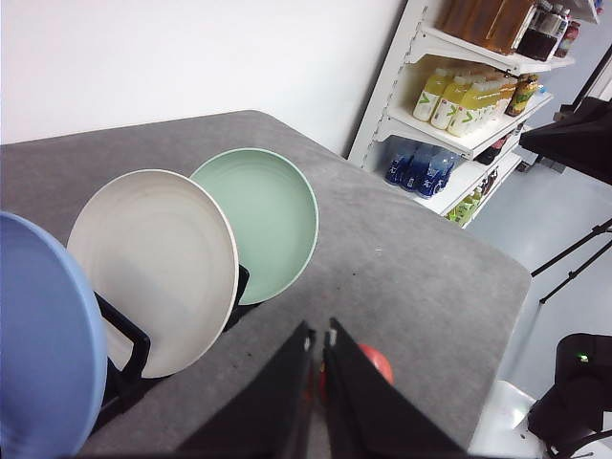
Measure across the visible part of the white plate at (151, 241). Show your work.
Real size ≈ 20.0 cm
Opposite edges: (114, 179), (211, 343)
Size in the image = √((211 − 114)² + (343 − 179)²) = 191 px
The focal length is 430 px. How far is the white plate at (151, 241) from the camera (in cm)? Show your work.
Depth = focal length × real size / size in the image = 430 × 20.0 / 191 = 45.0 cm
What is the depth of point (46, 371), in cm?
34.1
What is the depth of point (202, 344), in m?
0.415
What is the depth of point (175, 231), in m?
0.454
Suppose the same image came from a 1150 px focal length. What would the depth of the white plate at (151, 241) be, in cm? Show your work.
Depth = focal length × real size / size in the image = 1150 × 20.0 / 191 = 120.4 cm
